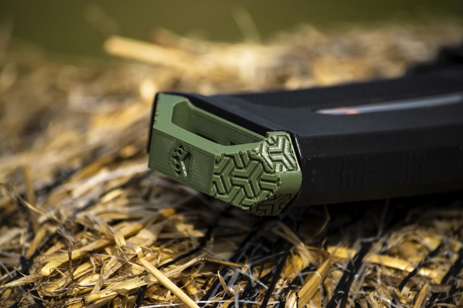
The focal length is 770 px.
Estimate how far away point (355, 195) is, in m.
0.318
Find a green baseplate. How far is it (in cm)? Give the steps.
Pixel: (223, 157)
Opposite edges: (153, 125), (297, 191)
Apparent size = sqrt((297 - 153)^2 + (191 - 125)^2) = 158 px
Real size: about 6.0 cm
Distance = focal length * real size / apparent size = 770 * 6.0 / 158 = 29.2 cm
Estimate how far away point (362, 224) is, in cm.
35.5
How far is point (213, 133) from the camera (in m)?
0.315
